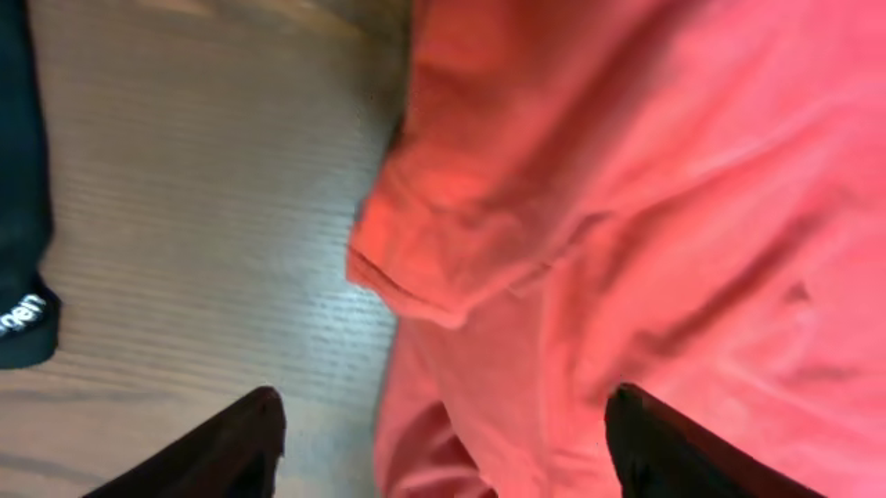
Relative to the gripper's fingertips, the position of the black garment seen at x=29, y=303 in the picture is higher.
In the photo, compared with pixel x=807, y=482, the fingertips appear higher.
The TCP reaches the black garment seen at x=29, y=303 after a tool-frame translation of 7.4 inches left, 1.5 inches down and 3.9 inches forward.
